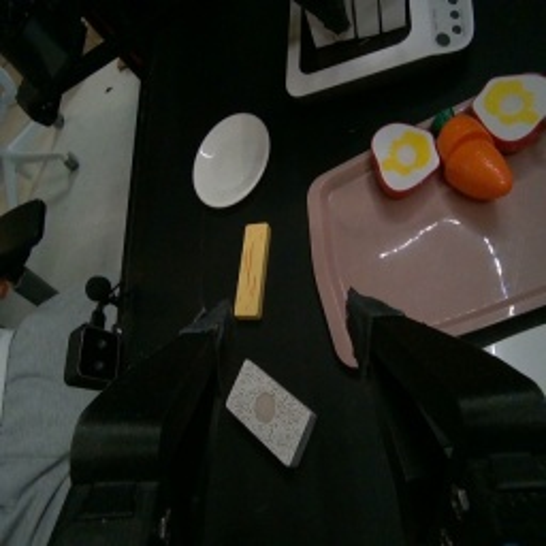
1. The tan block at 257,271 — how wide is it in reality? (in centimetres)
2.8 cm
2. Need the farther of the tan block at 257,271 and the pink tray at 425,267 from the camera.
the tan block
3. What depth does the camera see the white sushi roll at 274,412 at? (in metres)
0.281 m
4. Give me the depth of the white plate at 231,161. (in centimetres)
41.6 cm
